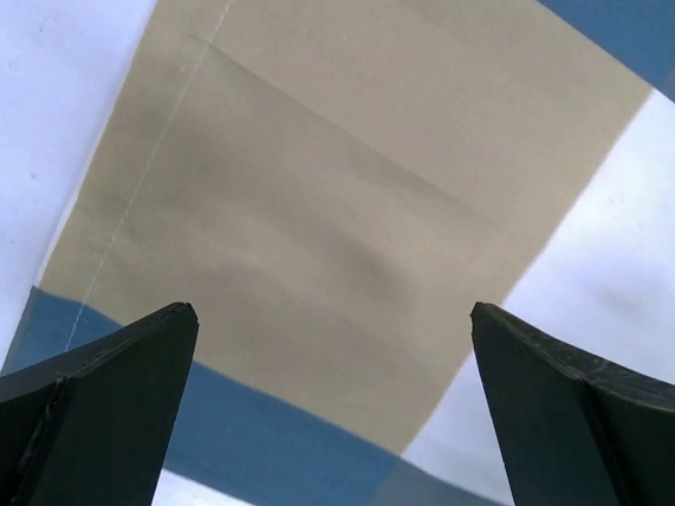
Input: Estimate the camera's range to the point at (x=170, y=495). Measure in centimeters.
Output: approximately 23.6 cm
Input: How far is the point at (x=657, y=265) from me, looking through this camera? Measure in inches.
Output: approximately 7.7 in
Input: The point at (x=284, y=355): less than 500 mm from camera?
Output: yes
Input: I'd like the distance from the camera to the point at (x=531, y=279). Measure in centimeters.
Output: approximately 19.7 cm
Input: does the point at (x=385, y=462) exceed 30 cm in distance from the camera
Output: no
